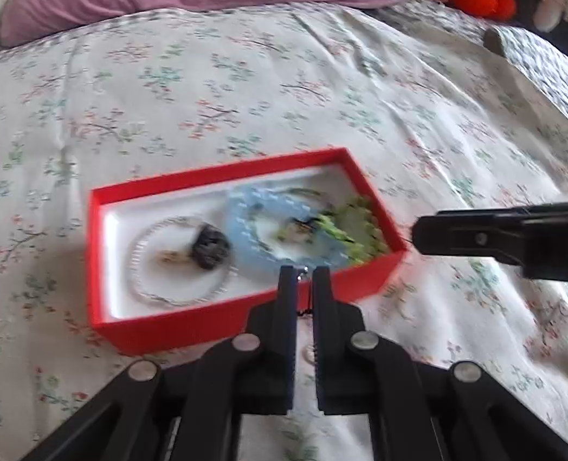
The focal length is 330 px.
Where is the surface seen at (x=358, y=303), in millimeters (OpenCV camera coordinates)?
(51, 51, 224)

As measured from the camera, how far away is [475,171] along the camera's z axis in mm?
306

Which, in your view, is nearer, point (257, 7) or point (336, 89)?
point (336, 89)

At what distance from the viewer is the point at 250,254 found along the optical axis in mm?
194

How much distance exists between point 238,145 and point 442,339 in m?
0.23

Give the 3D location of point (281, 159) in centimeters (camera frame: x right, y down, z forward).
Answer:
(-0.2, -4.8, 22.0)

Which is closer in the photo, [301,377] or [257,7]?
[301,377]

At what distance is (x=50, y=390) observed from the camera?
15.3 cm

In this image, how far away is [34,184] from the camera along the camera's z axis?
0.24 m

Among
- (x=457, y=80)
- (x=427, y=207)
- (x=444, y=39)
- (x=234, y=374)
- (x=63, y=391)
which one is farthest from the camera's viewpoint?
(x=444, y=39)

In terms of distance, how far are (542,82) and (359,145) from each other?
1.259 ft

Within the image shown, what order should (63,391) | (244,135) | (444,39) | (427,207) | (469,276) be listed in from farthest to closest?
(444,39) → (244,135) → (427,207) → (469,276) → (63,391)

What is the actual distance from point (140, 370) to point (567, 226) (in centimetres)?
11.9

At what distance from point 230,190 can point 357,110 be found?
19.6 centimetres

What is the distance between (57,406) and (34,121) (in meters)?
0.27

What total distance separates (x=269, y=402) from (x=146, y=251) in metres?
0.15

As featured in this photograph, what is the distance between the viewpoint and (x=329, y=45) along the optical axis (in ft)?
1.24

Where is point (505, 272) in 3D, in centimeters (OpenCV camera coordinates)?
(18.5, 4.0, 23.6)

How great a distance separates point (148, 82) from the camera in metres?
0.30

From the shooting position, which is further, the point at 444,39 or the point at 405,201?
the point at 444,39

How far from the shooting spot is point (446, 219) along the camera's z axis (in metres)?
0.14

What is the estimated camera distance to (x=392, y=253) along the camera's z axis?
195mm

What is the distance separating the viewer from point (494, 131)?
353 mm
